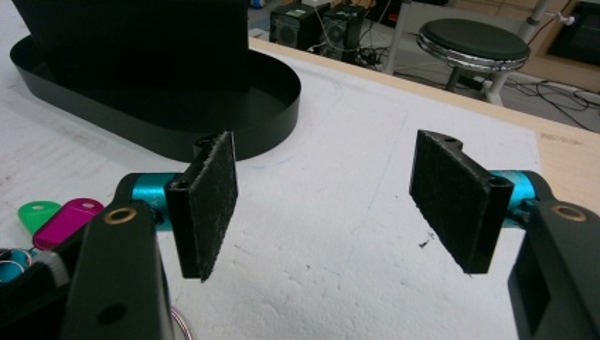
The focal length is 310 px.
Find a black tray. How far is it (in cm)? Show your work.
Pixel: (163, 118)
Edge pixels: (34, 93), (297, 110)
Span in the image = sqrt((297 - 34)^2 + (110 - 93)^2) = 264 px
Physical span: about 24.1 cm
Depth = focal length * physical span / span in the image = 310 * 24.1 / 264 = 28.3 cm
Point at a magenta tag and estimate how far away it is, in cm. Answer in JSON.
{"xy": [71, 217], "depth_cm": 17.5}
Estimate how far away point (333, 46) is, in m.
1.625
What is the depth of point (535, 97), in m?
1.798
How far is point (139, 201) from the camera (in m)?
0.077
